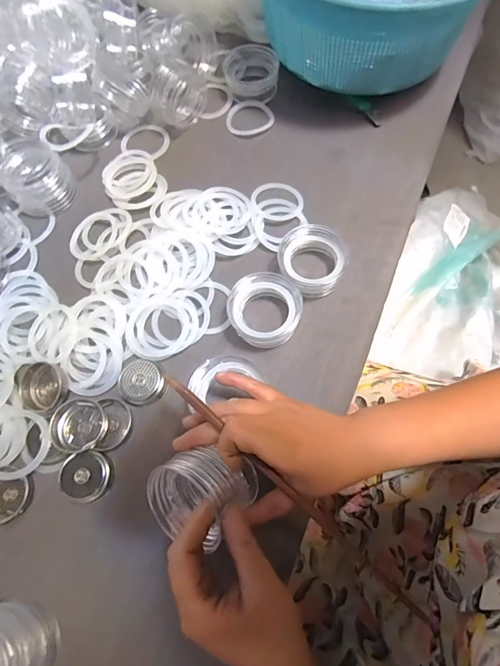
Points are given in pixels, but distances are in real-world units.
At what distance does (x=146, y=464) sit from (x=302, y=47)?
47.1cm

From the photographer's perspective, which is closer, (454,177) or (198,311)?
(198,311)

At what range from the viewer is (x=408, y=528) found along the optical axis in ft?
1.266

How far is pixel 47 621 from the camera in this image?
0.987ft

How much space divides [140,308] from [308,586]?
0.386 metres

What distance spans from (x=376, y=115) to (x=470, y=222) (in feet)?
1.557

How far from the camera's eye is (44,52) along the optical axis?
457mm

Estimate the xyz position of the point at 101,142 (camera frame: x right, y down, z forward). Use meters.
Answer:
(-0.183, -0.236, 0.493)

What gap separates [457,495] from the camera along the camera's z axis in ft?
1.164

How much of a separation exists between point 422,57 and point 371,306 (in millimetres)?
288

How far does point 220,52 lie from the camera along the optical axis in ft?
1.725

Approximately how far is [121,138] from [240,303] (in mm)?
288

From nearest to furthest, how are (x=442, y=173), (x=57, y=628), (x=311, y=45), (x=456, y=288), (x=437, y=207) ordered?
(x=57, y=628), (x=311, y=45), (x=437, y=207), (x=456, y=288), (x=442, y=173)

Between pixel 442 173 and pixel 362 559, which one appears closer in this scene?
pixel 362 559

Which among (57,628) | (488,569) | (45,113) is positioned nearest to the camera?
(488,569)

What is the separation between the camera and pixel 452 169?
1264 mm

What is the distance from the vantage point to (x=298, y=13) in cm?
39.7

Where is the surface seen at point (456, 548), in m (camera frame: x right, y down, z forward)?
(0.161, 0.168, 0.284)

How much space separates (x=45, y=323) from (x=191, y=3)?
0.458 meters

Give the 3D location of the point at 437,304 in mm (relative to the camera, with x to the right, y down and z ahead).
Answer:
(414, -62, 812)

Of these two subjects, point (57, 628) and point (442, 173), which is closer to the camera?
point (57, 628)

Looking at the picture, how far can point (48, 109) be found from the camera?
1.544ft

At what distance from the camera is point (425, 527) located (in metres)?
0.363
